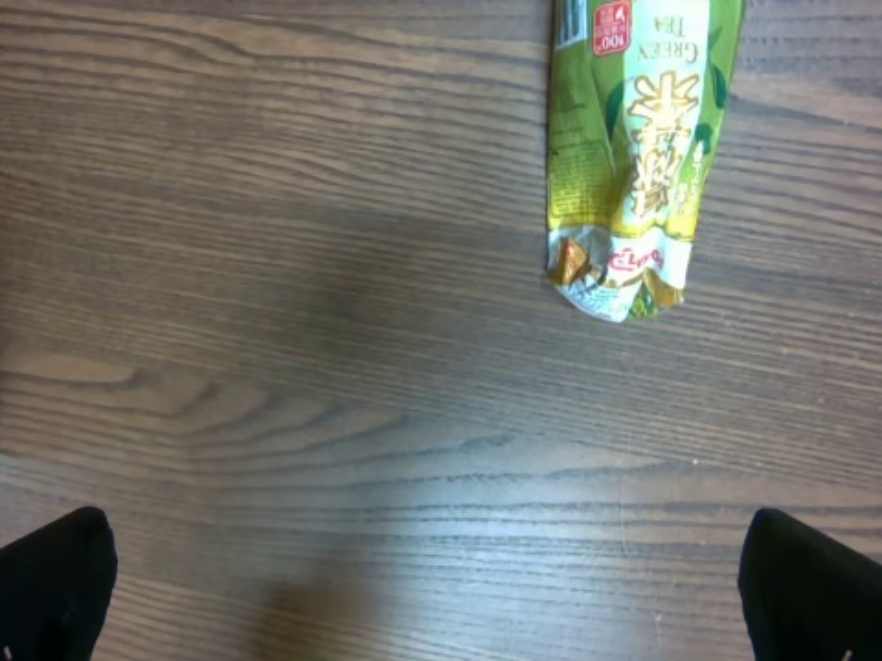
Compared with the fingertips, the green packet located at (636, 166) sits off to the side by 7.3 cm to the right.
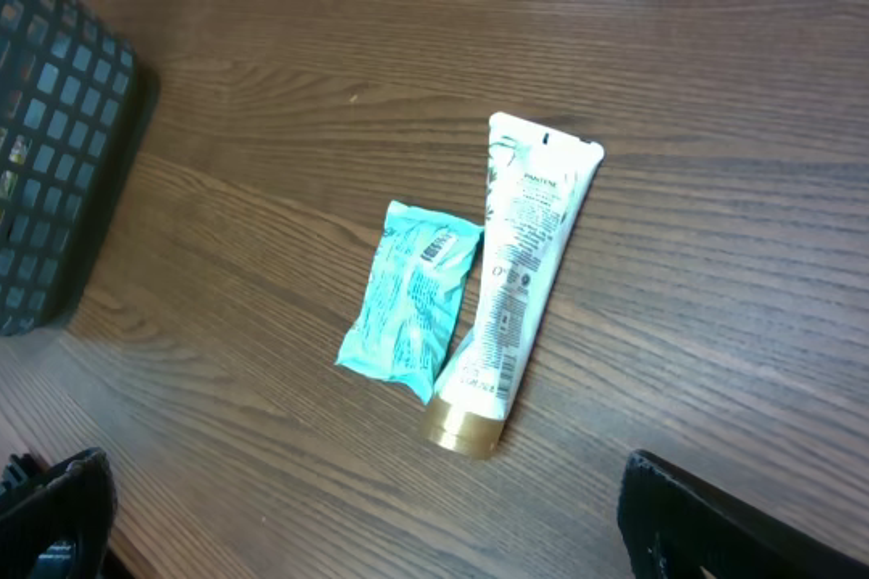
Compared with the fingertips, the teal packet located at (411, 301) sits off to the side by 3.0 cm to the right.
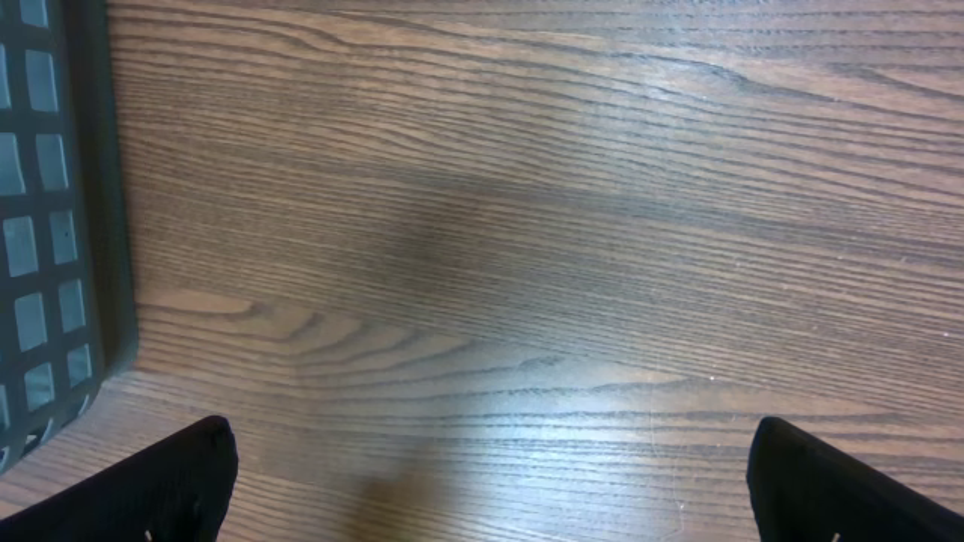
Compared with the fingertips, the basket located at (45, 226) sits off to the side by 21.5 cm to the left.
